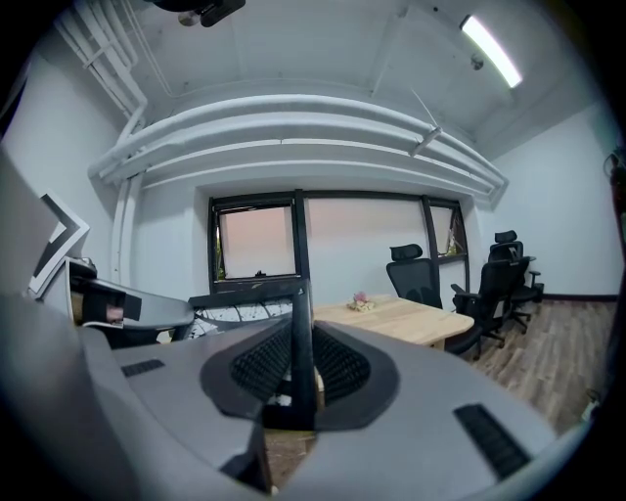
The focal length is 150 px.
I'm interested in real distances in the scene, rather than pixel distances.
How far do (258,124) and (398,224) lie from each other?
1761 millimetres

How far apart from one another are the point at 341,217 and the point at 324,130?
86.2 centimetres

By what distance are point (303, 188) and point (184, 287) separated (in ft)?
4.588

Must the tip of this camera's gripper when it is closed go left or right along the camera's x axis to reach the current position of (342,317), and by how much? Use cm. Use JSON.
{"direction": "right", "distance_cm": 19.6}

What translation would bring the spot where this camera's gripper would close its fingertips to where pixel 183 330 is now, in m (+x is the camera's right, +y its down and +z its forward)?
(-0.121, 0.030, 0.008)

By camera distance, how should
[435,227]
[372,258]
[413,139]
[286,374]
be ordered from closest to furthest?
1. [286,374]
2. [413,139]
3. [372,258]
4. [435,227]

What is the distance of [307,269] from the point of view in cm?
134.6

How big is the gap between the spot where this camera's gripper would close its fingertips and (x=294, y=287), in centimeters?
2.8

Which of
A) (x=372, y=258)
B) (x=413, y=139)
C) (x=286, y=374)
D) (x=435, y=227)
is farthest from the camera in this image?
(x=435, y=227)

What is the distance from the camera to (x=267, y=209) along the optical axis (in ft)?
4.974

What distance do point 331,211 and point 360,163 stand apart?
57.1 cm

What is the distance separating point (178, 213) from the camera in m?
1.012

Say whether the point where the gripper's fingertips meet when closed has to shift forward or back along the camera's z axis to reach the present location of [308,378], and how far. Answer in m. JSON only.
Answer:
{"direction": "back", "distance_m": 0.021}

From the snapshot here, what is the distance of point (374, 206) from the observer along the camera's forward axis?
1617 mm

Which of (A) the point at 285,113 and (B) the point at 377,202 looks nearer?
(A) the point at 285,113

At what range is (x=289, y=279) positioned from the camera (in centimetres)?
136.6

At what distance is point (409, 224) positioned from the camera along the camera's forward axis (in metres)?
1.665

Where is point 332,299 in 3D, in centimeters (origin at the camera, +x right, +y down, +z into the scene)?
(24.2, 50.5, 143.4)

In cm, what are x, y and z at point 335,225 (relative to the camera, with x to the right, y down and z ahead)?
(29.5, -25.5, 153.0)

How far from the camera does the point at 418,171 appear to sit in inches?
54.40

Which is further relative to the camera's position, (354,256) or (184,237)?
(354,256)

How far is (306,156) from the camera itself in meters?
1.197

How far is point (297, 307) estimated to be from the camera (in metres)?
0.114

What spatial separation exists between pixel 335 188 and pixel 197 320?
158.8 cm

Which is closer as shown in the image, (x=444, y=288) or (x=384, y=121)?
(x=384, y=121)

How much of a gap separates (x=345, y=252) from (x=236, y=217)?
121.8 centimetres

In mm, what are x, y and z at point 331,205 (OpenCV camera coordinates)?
(248, -472, 1545)
